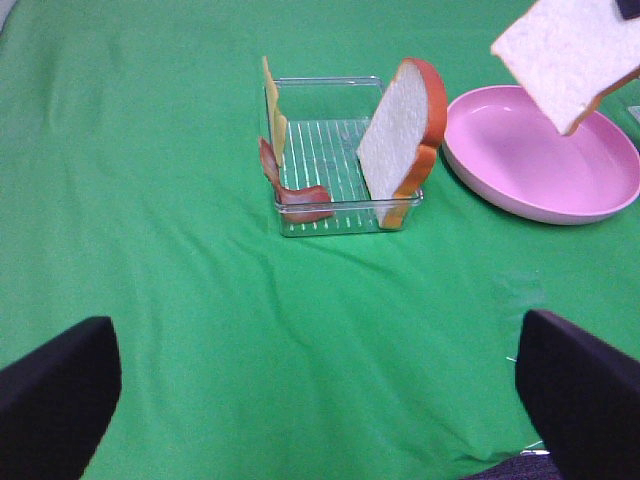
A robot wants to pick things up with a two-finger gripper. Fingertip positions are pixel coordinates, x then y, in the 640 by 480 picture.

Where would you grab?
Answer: [[337, 187], [346, 235]]

